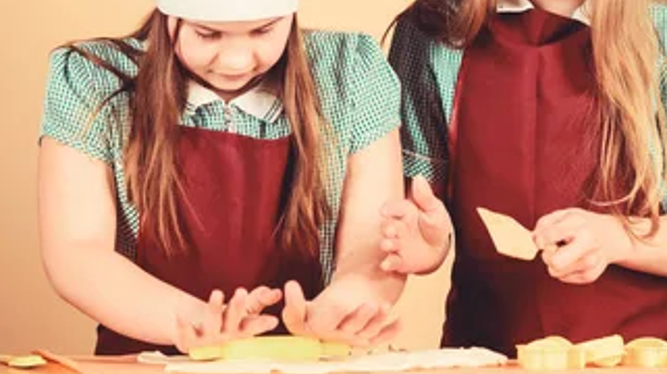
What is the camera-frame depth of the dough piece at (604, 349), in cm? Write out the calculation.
Opposite edges: (578, 346), (625, 346)
Physical size parallel to the image plane ≈ 4.6 cm
Size in pixels = 625 - 578 = 47 px
Focal length ≈ 2780 px
Depth = focal length · physical size / size in pixels = 2780 · 4.6 / 47 = 272.1 cm
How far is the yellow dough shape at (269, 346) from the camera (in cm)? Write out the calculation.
Opposite edges: (188, 352), (351, 352)
Physical size parallel to the image plane ≈ 16.3 cm
Size in pixels = 351 - 188 = 163 px
Depth = focal length · physical size / size in pixels = 2780 · 16.3 / 163 = 278.0 cm
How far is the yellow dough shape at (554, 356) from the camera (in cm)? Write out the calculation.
Opposite edges: (516, 355), (583, 353)
Physical size parallel to the image plane ≈ 6.5 cm
Size in pixels = √((583 - 516)² + (355 - 353)²) = 67 px
Depth = focal length · physical size / size in pixels = 2780 · 6.5 / 67 = 269.7 cm
